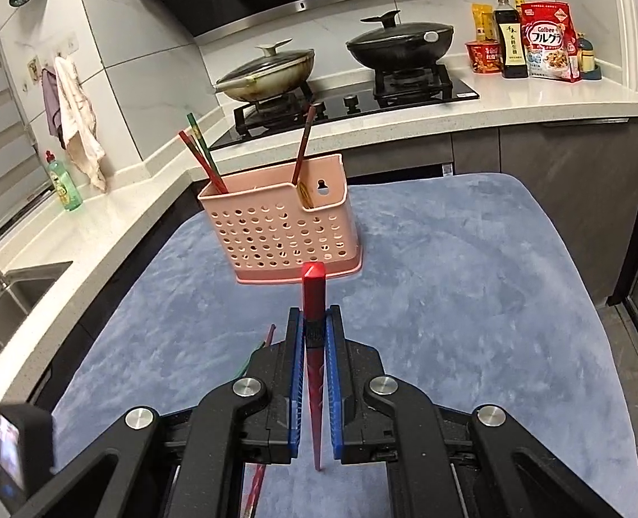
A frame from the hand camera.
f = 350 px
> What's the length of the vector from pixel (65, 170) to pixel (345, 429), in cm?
Looks like 125.3cm.
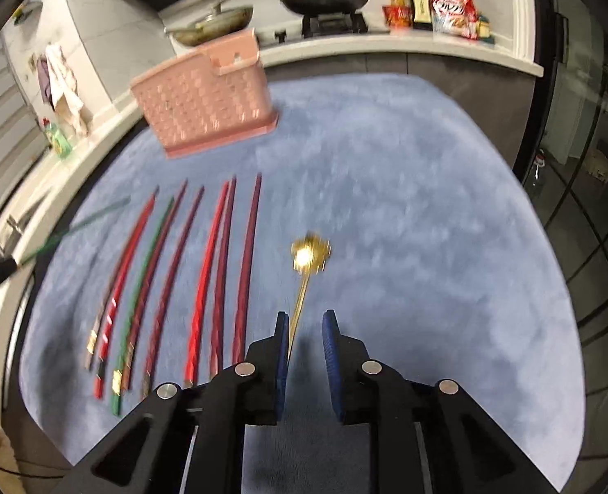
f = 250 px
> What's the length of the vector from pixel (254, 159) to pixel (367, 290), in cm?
Looks like 20.5cm.
